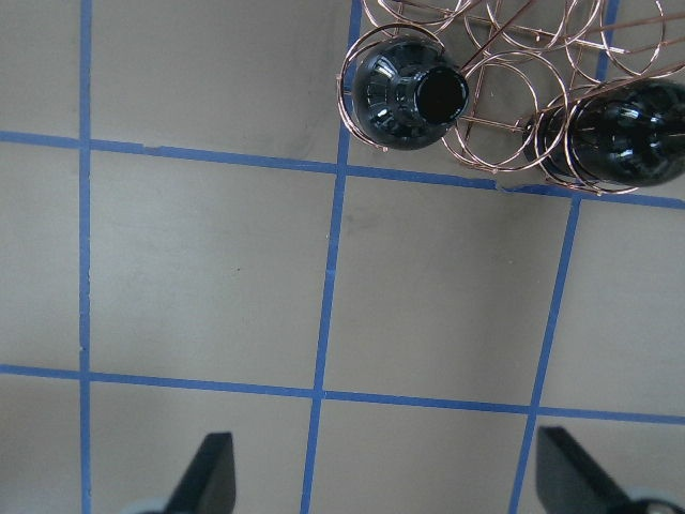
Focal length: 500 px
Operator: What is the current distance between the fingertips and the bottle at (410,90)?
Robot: I'd put it at 6.2 in.
